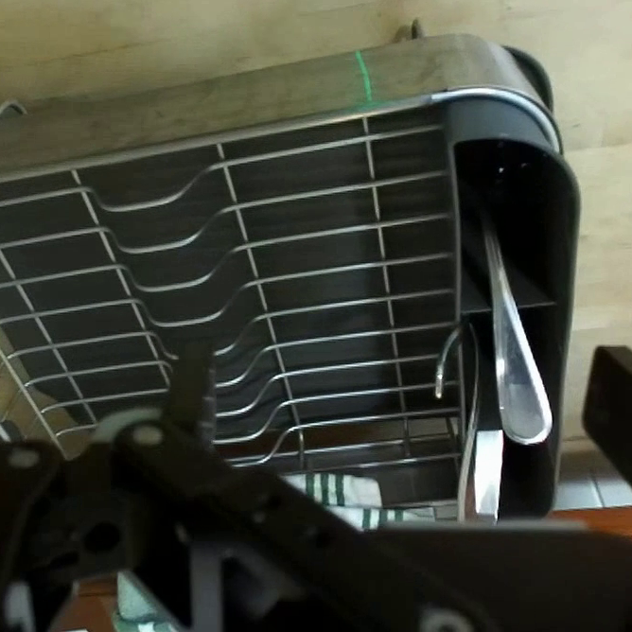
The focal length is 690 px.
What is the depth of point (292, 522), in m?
0.087
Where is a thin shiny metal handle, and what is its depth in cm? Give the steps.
Location: (524, 408)
Edges: (485, 214), (531, 443)
Size in pixels = √((531 − 485)² + (443 − 214)²) = 234 px
Actual size ≈ 11.7 cm
Depth = focal length × actual size / size in pixels = 690 × 11.7 / 234 = 34.5 cm
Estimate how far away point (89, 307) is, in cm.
49.1
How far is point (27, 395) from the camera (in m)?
0.523
